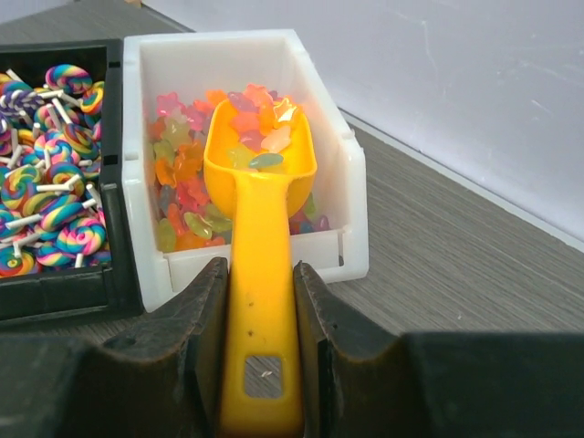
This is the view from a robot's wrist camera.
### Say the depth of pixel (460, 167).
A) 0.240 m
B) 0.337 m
B

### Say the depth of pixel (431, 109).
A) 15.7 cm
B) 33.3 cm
B

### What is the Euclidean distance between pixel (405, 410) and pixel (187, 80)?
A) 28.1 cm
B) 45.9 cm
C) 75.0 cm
A

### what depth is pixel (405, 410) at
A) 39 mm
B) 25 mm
A

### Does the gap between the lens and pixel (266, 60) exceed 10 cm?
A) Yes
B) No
A

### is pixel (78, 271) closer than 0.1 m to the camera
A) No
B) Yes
A

